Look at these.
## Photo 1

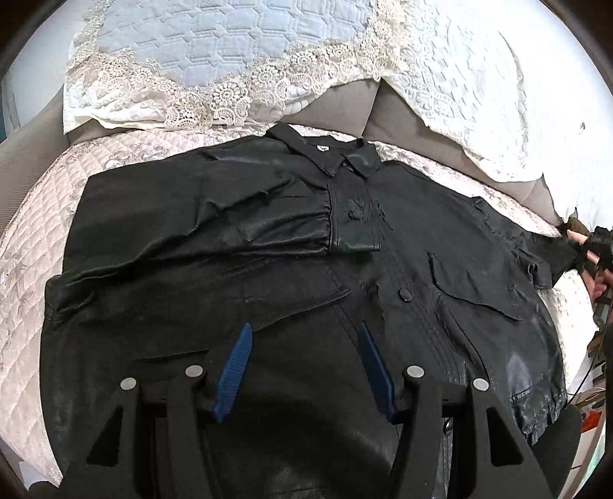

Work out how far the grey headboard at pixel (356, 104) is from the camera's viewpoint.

15.6 inches

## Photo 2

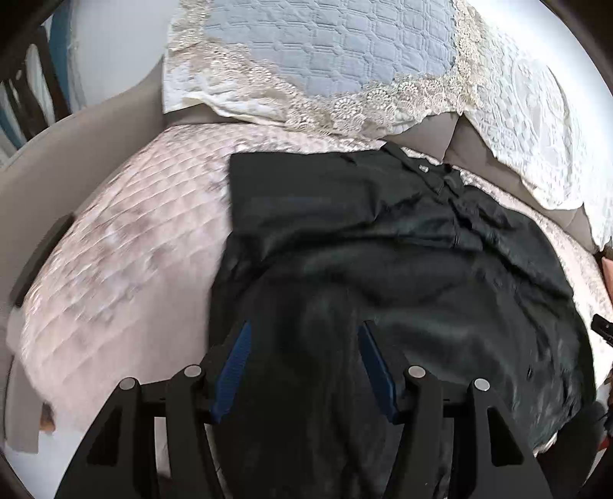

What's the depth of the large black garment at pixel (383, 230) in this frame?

8.8 inches

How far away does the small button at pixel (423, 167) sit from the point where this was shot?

14.9 inches

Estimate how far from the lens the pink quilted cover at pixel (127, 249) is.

6.9 inches

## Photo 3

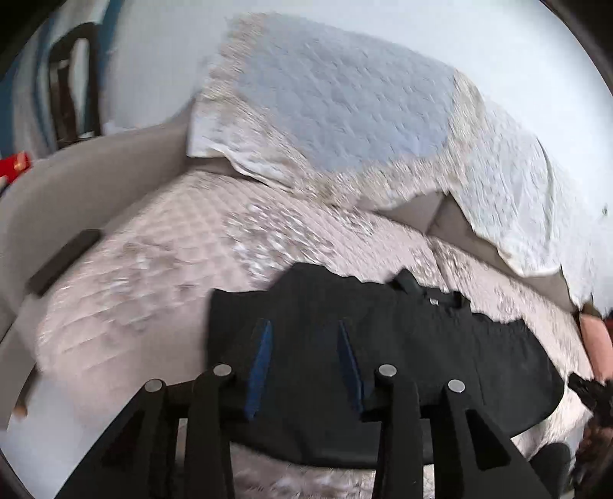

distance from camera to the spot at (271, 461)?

5.8 inches

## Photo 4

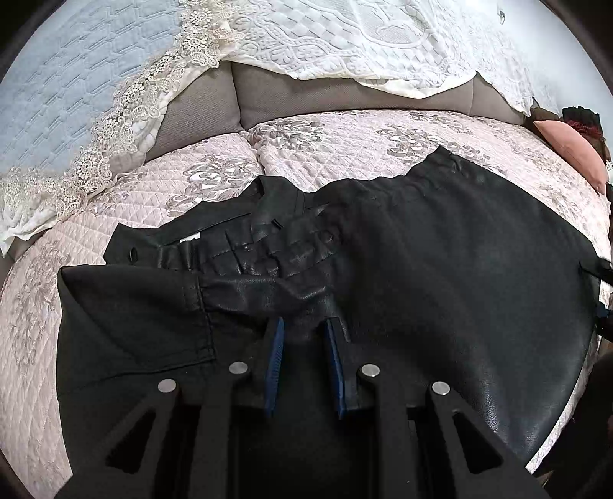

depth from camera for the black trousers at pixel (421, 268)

4.9 inches

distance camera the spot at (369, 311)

4.8 inches

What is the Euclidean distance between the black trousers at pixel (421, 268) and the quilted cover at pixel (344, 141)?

10.3 inches

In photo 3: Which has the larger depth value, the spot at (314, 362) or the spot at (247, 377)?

the spot at (314, 362)

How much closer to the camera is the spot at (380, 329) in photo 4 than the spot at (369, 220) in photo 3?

17.2 inches

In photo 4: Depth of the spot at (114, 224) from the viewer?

9.0 inches

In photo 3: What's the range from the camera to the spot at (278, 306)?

9.8 inches

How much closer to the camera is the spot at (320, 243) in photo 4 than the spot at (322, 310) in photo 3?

4.3 inches

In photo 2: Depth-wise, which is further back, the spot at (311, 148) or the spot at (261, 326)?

the spot at (311, 148)

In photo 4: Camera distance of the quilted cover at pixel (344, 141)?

12.3 inches

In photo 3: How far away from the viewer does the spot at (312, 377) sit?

8.0 inches

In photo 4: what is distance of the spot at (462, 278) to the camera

4.7 inches

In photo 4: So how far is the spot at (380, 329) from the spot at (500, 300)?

3.2 inches

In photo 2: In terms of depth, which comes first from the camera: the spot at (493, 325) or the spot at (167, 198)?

the spot at (493, 325)

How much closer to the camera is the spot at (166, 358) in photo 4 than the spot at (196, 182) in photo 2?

5.6 inches

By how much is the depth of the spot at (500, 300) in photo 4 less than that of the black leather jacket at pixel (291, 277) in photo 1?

3.0 inches

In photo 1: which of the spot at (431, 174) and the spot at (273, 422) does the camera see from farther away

the spot at (431, 174)

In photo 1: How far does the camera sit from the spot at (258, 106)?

13.5 inches

